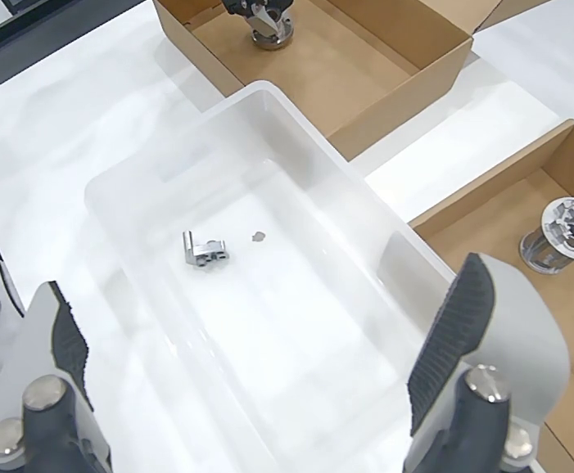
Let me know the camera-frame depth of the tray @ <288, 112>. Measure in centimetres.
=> 34.3 cm.
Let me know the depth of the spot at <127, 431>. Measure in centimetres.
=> 33.5 cm.
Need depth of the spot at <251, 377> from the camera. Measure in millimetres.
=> 349 mm.
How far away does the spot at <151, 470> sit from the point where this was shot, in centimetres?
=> 32.3 cm.
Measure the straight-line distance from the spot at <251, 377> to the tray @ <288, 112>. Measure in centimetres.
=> 23.6 cm.
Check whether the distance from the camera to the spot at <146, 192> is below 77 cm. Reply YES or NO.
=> YES.
